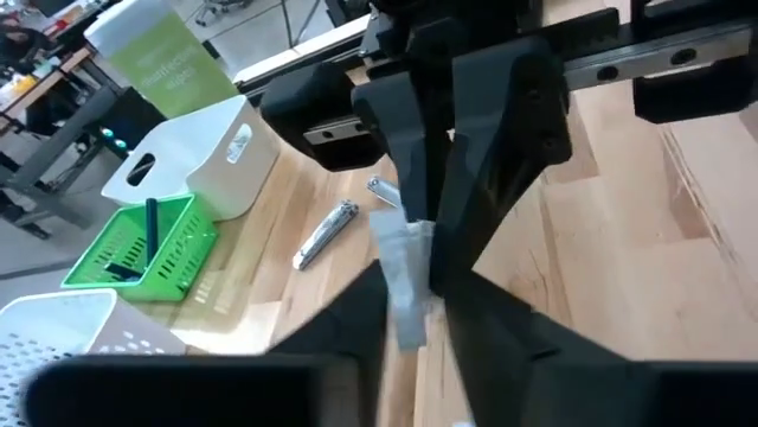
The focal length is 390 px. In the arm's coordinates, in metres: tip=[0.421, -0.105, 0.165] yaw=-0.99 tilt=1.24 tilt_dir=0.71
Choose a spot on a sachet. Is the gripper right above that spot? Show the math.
Sachet: at (406, 279)
Going straight down, the gripper lands at: (417, 283)
Offset right in the image ≈ 0.000 m
Offset up in the image ≈ -0.006 m
Image right, in the arm's axes = (cos(yaw), sin(yaw)) = (cos(-0.99), sin(-0.99)) = (0.549, -0.836)
Image up, in the arm's axes = (-sin(yaw), cos(yaw)) = (0.836, 0.549)
Move = offset right * image right + offset up * image up = 0.000 * (0.549, -0.836) + (-0.006) * (0.836, 0.549) = (-0.005, -0.003) m
Target = tip + move = (0.421, -0.105) + (-0.005, -0.003) = (0.416, -0.108) m
Length of the move = sqrt((-0.005)^2 + (-0.003)^2) = 0.006 m
Lined up (within 0.02 m)? 0.006 < 0.02, so yes
